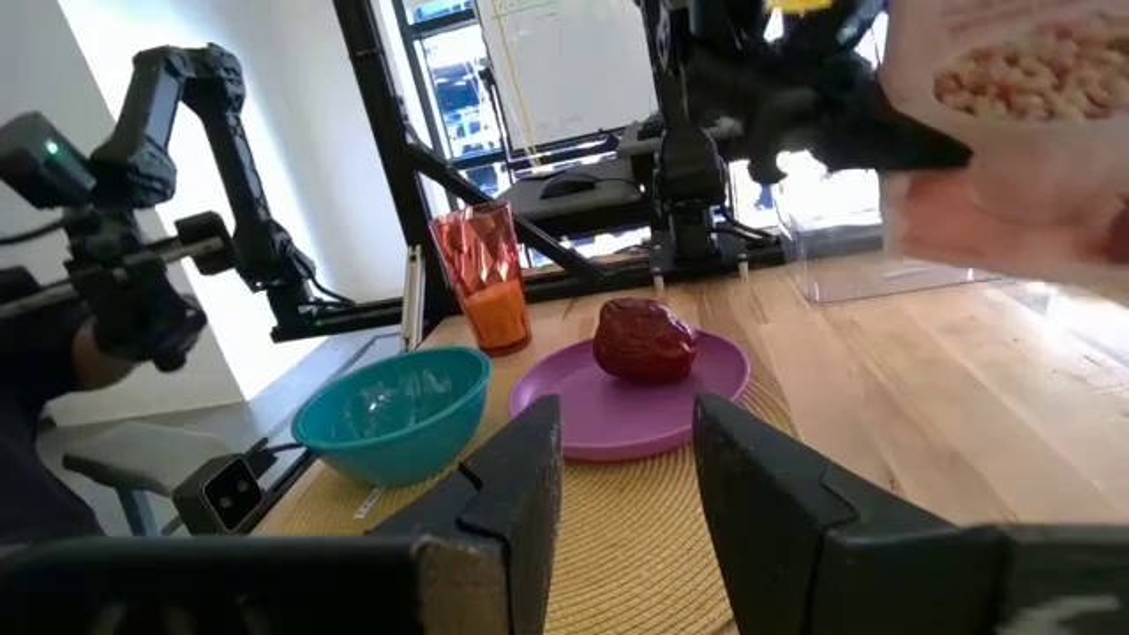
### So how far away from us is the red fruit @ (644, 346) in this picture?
46.0 centimeters

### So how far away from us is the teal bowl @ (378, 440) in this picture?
37.5 centimeters

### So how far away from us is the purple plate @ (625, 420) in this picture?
44.8 centimeters

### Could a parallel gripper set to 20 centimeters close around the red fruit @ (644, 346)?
yes

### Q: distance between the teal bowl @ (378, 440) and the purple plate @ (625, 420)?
18.3 centimeters

